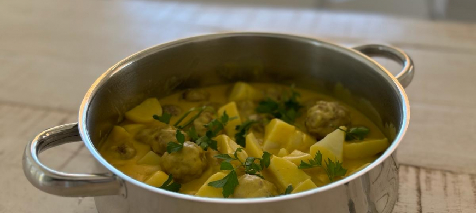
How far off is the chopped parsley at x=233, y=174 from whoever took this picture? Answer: 56.7 cm
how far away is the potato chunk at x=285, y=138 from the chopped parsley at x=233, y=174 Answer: 10.3 cm
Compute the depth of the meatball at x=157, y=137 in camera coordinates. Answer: 64.5 cm
